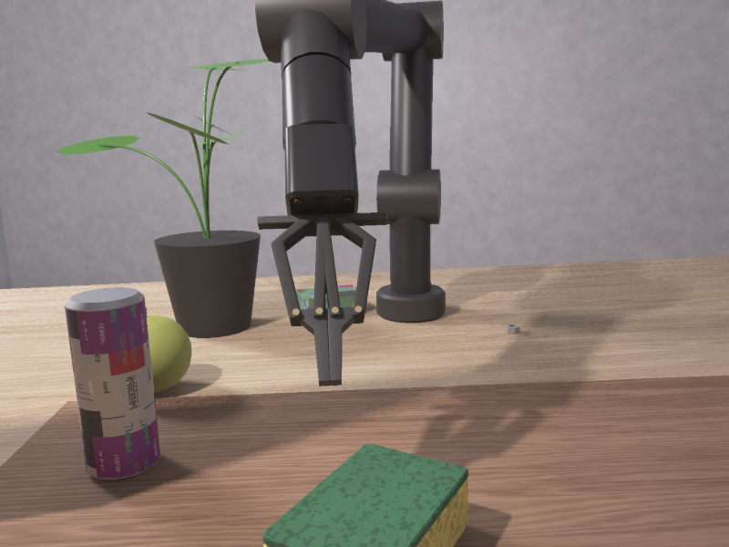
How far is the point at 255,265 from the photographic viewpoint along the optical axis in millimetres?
798

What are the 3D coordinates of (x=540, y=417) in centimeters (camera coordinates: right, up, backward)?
(15.2, -12.4, -53.5)

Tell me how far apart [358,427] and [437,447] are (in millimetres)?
73

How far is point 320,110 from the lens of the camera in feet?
1.467

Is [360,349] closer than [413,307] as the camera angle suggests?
Yes

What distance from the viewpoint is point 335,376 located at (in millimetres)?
382

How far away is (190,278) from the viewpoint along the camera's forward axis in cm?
74.9

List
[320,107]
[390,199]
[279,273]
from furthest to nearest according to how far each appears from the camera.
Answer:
[390,199] > [320,107] > [279,273]

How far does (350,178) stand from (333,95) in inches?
3.06

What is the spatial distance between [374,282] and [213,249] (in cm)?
38.0

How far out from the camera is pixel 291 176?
1.375ft

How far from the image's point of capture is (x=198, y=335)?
778 mm

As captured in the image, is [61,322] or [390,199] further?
[61,322]

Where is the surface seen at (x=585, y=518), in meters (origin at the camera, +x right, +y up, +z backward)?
(0.140, -0.155, -0.393)

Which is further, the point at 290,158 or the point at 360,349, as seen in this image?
the point at 360,349

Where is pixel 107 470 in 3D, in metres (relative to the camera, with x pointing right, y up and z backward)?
(-0.183, -0.141, -0.443)

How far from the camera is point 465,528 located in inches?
15.05

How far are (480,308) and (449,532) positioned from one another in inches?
21.48

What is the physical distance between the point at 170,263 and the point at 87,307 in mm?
338

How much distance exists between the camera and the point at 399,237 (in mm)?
817

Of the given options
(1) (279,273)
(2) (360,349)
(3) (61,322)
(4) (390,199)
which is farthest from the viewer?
(3) (61,322)

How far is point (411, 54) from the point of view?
80.7 cm

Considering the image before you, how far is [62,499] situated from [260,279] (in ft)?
2.265
